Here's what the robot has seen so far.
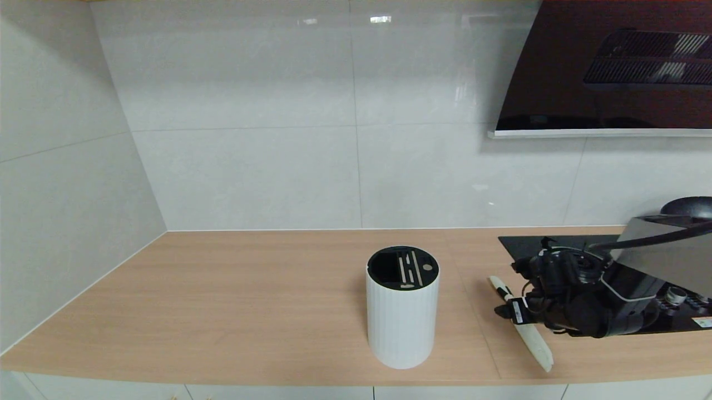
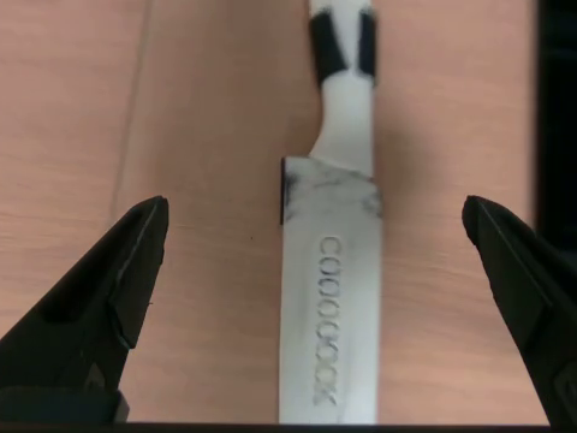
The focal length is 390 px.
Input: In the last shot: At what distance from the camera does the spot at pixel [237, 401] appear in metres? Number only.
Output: 0.177
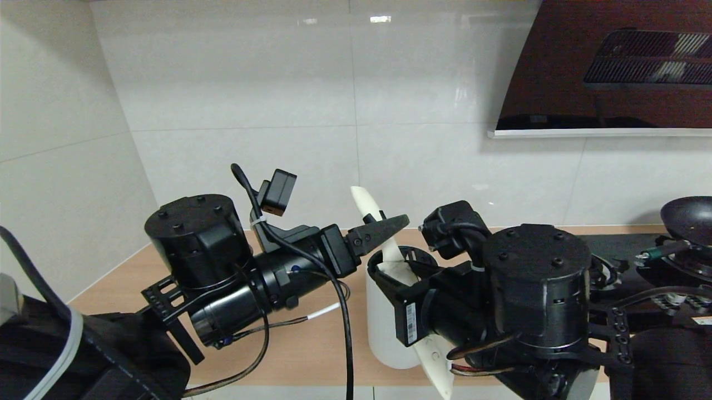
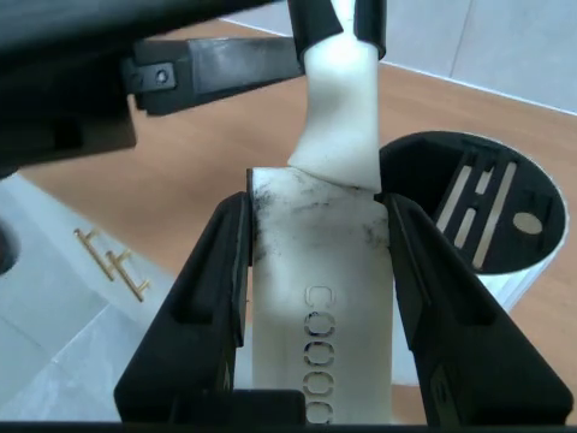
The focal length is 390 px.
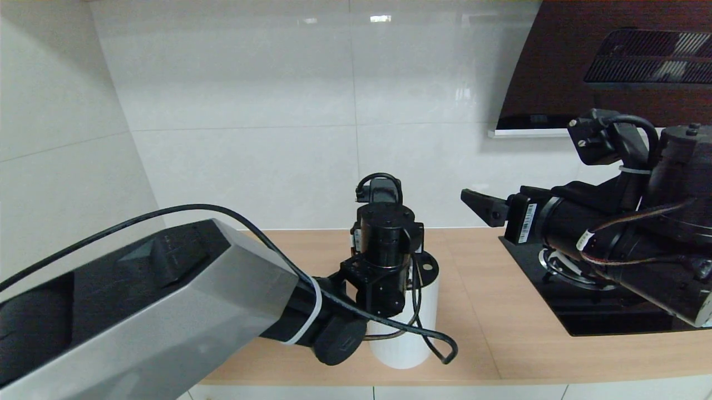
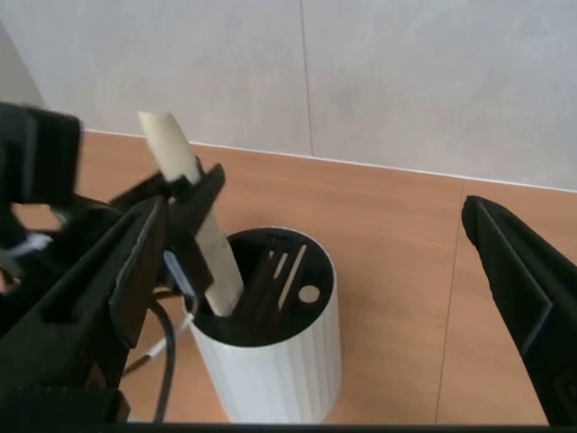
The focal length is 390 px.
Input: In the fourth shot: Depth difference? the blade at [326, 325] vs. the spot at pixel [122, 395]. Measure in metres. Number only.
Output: 0.050
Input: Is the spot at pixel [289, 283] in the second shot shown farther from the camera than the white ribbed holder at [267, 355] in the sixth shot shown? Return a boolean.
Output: false
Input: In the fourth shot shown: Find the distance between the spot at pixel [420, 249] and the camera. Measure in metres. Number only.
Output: 0.103
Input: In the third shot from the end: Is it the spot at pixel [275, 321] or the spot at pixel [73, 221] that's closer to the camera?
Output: spot at pixel [275, 321]
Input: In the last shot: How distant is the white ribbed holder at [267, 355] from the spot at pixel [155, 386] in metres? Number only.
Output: 0.262
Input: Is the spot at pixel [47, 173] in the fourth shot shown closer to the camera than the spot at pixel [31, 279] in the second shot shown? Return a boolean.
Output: false
